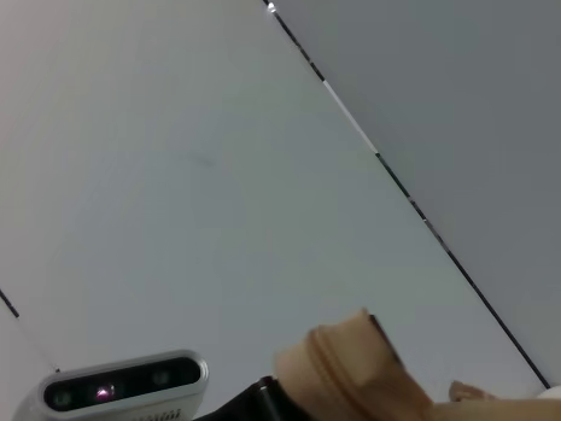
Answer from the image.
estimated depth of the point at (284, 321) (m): 0.78
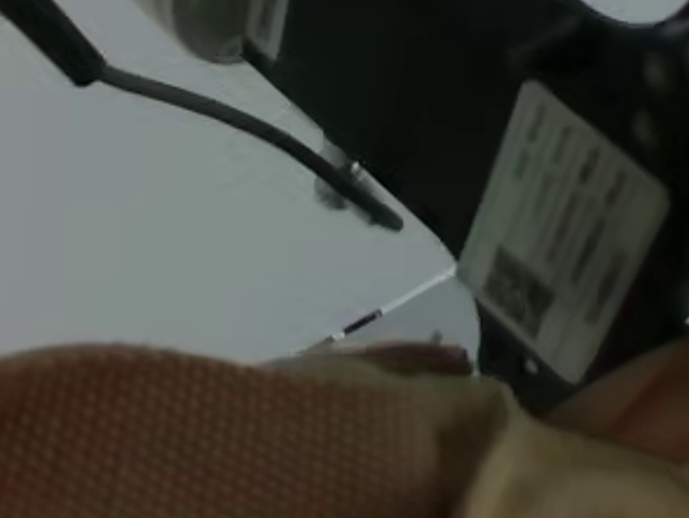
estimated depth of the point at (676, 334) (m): 0.25
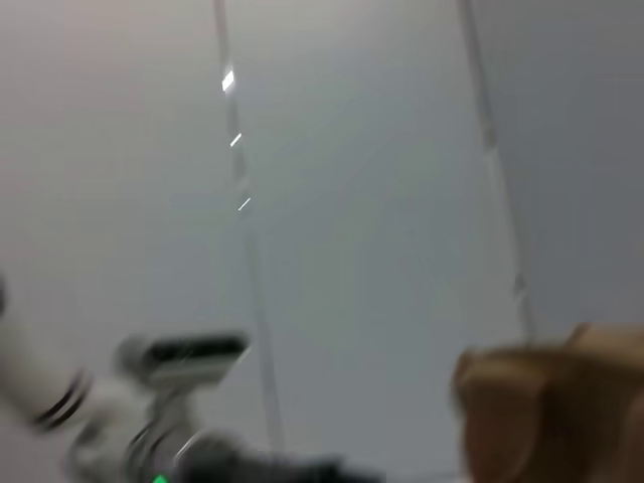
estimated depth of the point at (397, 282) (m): 0.90
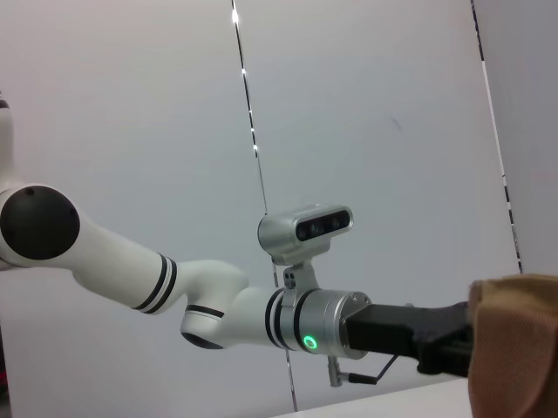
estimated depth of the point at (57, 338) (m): 0.79
